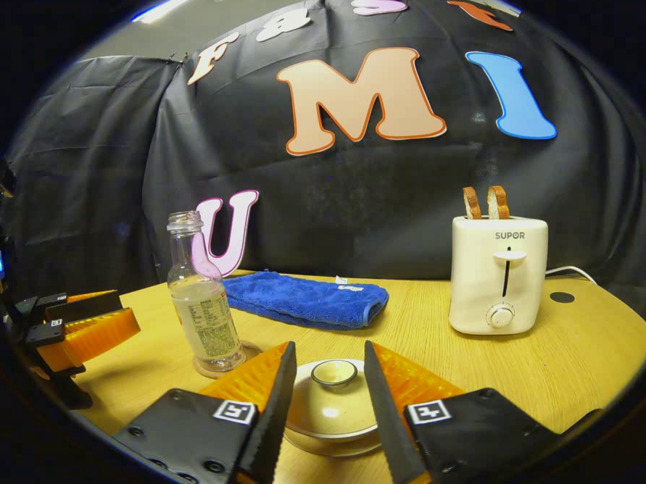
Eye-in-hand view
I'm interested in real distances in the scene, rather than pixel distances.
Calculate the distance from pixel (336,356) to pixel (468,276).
0.216 metres or so.
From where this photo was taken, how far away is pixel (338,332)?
It's roughly 0.333 metres from the lens.
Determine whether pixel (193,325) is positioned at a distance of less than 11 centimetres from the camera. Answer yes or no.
No
